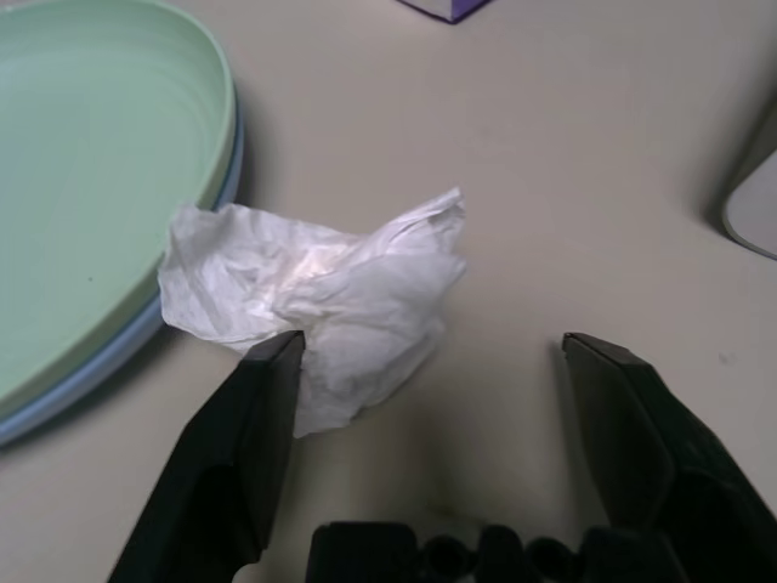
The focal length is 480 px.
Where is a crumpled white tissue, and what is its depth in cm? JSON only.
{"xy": [321, 292], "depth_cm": 11.5}
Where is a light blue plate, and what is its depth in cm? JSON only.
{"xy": [85, 383], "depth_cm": 12.0}
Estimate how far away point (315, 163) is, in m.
0.175
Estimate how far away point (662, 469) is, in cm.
7.5
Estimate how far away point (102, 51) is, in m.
0.188
